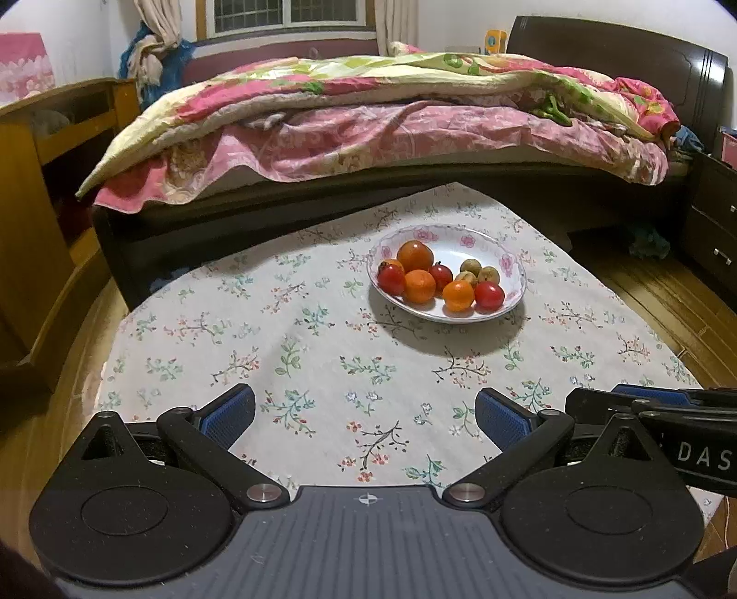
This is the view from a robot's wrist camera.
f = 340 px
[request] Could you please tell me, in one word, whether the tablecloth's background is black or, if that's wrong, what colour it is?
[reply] White
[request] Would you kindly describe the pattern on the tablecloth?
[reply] It has small sprigs of flowers and leaves printed all over it.
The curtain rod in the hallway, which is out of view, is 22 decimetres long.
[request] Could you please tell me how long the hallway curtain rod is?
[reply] The hallway curtain rod is 22 decimetres long.
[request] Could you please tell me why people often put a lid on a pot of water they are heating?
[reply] A lid keeps heat in, so the water boils sooner.
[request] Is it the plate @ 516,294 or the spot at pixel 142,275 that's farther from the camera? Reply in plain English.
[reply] The spot at pixel 142,275 is deeper.
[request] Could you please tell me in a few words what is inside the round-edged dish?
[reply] Red, orange and greenish round produce
